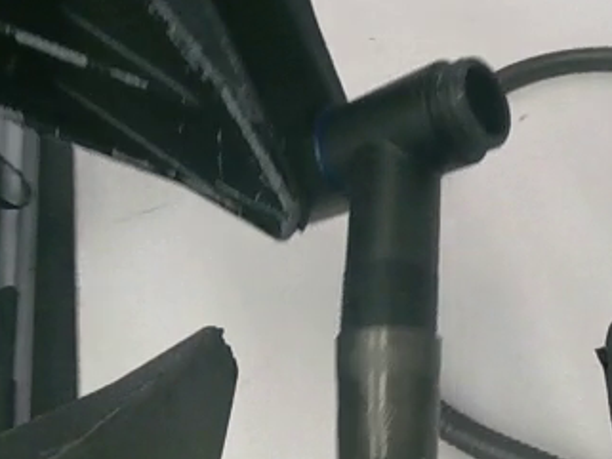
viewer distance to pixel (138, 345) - 0.400 m
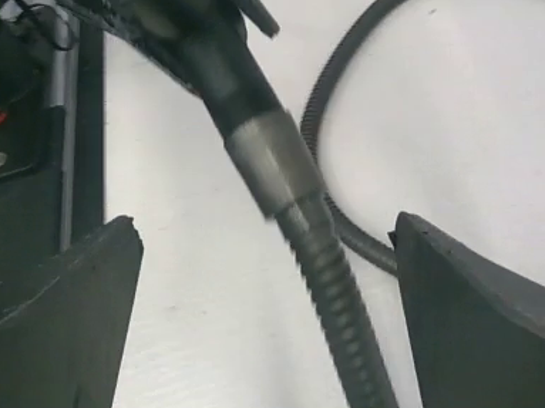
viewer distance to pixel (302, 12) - 0.454 m
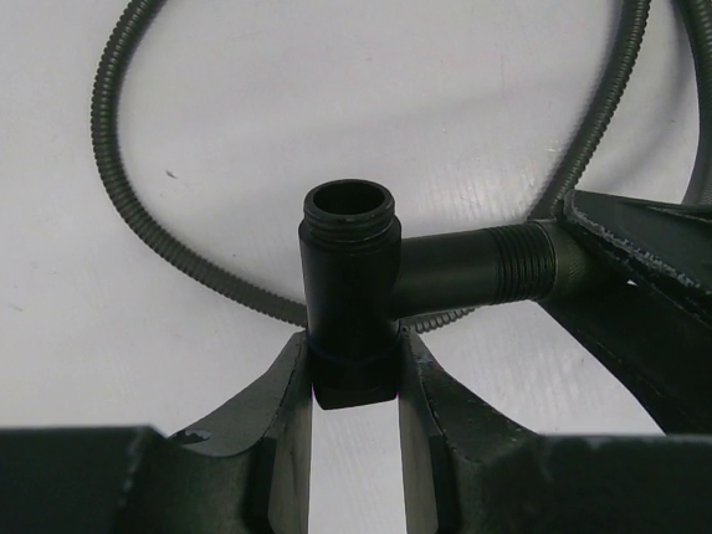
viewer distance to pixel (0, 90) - 0.293 m
